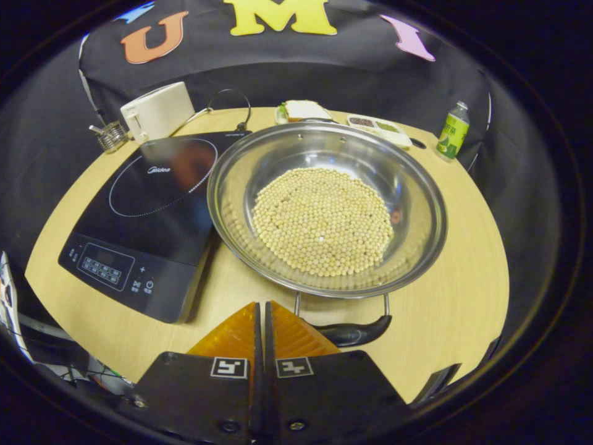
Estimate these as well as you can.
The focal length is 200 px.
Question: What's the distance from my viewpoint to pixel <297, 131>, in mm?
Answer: About 282 millimeters.

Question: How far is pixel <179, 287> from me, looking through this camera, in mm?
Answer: I'd estimate 148 millimeters.

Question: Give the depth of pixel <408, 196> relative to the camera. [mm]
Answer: 246 millimeters from the camera.

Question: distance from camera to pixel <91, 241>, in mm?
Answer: Around 158 millimeters.

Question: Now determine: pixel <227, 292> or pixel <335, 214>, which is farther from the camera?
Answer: Pixel <335, 214>, by depth.

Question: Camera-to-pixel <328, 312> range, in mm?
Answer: Around 191 millimeters.

